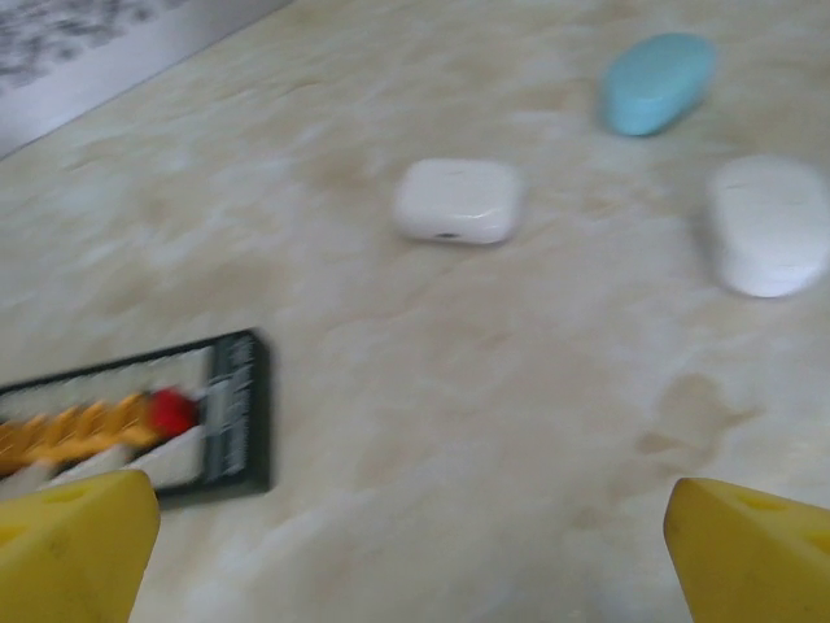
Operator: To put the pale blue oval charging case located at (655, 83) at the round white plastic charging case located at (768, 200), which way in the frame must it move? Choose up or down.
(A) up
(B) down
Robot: (B) down
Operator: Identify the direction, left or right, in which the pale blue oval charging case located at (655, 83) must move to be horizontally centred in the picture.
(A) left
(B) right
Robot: (A) left
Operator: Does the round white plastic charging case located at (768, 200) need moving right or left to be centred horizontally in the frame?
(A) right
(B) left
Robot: (B) left
